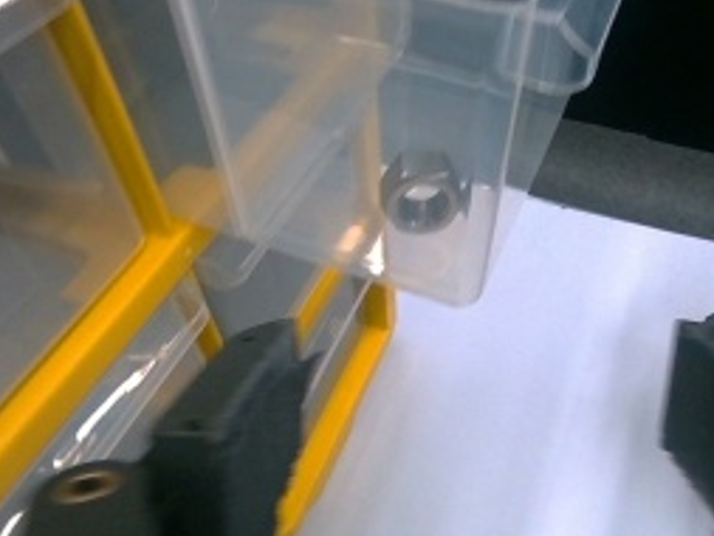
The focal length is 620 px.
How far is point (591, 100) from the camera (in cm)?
143.9
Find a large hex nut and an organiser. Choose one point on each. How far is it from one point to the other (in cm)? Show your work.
Large hex nut: pixel (424, 190), depth ≈ 13.6 cm
Organiser: pixel (385, 91), depth ≈ 11.9 cm
Offset across the image ≈ 1.7 cm
Depth offset = 13.6 - 11.9 = 1.7 cm
Distance = √(offset across the image² + depth offset²) = √(1.7² + 1.7²) = 2.4 cm
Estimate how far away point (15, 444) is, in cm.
13.8
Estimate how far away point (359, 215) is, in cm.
14.9
